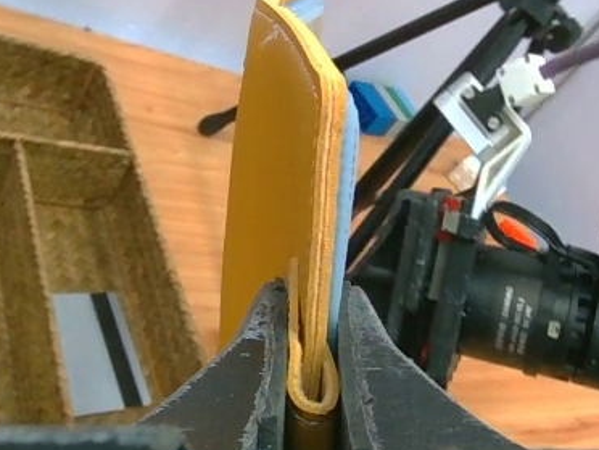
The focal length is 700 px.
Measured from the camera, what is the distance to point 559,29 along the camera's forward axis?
0.449m

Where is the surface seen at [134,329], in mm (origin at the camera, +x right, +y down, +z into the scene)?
(-110, 70, 469)

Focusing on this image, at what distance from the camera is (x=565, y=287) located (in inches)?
12.11

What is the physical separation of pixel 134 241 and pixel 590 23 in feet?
2.422

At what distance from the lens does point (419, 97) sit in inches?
37.15

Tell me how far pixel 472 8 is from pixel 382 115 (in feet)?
1.191

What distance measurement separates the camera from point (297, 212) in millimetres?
122

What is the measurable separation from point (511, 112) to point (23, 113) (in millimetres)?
375

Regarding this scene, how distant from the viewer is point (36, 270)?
390 mm

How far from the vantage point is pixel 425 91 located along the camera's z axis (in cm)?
93.8

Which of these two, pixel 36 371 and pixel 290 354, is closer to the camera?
pixel 290 354

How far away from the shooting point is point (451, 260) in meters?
0.306

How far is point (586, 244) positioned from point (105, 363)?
2.307 feet

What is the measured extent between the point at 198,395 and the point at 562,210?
94.9cm

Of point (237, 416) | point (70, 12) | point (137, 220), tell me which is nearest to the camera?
point (237, 416)

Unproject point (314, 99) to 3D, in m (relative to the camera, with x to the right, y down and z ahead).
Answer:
(0.003, -0.020, 0.113)

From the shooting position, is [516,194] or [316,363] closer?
[316,363]

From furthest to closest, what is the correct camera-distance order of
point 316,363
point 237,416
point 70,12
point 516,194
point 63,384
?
point 516,194, point 70,12, point 63,384, point 316,363, point 237,416

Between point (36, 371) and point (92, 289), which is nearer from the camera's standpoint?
point (36, 371)

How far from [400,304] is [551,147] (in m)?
0.774

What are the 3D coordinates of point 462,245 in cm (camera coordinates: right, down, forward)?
(7.2, 0.9, 30.5)

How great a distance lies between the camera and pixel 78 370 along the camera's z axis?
0.425 meters

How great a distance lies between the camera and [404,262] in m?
0.290
